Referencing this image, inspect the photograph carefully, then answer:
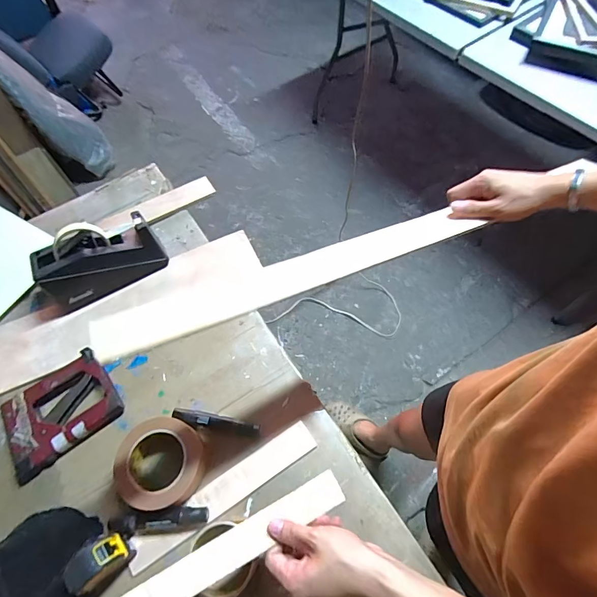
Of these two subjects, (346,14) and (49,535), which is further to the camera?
(346,14)

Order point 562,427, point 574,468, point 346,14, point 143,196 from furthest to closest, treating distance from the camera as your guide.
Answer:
1. point 346,14
2. point 143,196
3. point 562,427
4. point 574,468

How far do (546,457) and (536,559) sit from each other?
0.090m

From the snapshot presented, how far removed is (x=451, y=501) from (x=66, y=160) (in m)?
1.968

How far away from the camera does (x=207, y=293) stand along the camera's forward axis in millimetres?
752

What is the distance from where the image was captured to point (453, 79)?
202.3 cm

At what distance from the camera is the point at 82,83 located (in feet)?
7.411

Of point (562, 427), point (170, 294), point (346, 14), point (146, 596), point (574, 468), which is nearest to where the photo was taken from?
point (574, 468)

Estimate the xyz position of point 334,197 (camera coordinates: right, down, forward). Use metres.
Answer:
(0.163, -0.459, 1.762)

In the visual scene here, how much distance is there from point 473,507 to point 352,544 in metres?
0.167

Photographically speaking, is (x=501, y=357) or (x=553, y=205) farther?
(x=501, y=357)

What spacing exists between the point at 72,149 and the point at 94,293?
135.4 centimetres

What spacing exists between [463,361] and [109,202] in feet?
4.072

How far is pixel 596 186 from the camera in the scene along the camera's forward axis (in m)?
0.446

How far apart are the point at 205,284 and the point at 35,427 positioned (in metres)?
0.353

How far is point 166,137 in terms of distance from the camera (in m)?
2.085

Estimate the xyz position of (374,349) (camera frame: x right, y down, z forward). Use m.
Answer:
(0.283, 0.190, 1.455)

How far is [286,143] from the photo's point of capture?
196.2 cm

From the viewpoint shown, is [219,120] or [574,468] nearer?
[574,468]

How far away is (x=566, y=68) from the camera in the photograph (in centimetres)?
102.7

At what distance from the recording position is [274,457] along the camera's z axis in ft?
1.853

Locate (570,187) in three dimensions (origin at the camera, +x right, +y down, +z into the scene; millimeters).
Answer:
(325, -132, 463)

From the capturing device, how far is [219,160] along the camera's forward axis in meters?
1.938
